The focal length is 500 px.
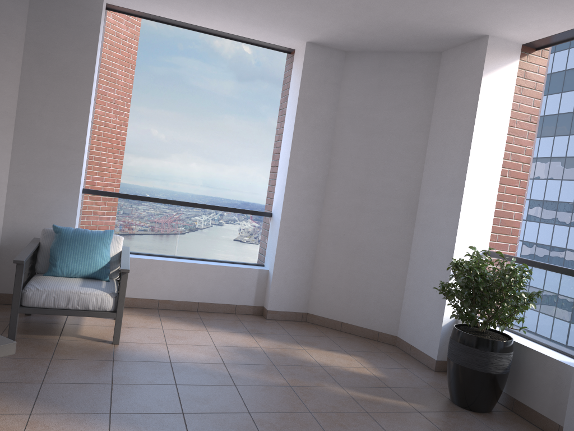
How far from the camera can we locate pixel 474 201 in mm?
4278

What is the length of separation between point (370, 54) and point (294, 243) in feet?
6.88

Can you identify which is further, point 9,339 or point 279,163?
point 279,163

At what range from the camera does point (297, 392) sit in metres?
3.42

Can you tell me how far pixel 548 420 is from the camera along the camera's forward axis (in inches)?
132

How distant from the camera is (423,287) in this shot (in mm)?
4611

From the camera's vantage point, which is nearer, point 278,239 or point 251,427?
point 251,427

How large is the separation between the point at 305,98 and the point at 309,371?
274cm

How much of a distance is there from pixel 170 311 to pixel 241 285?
77 cm

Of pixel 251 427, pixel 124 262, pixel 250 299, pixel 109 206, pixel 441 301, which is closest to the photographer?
pixel 251 427

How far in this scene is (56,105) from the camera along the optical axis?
4.42 m

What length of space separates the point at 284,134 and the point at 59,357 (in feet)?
10.2

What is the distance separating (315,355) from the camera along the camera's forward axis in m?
4.28

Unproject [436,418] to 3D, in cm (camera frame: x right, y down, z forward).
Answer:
(100, 136, 332)

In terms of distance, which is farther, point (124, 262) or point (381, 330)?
point (381, 330)

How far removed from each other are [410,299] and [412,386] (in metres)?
1.09

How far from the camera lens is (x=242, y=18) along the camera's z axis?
4.65 m

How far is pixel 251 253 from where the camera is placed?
547 cm

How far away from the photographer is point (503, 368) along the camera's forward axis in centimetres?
347

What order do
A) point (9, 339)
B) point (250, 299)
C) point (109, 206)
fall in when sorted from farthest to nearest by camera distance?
point (250, 299) > point (109, 206) > point (9, 339)

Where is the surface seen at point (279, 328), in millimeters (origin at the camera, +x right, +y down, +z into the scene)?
(-70, 1126, 4955)

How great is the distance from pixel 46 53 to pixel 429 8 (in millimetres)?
3248

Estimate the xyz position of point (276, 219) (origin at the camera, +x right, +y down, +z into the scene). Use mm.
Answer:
(-117, 39, 5319)
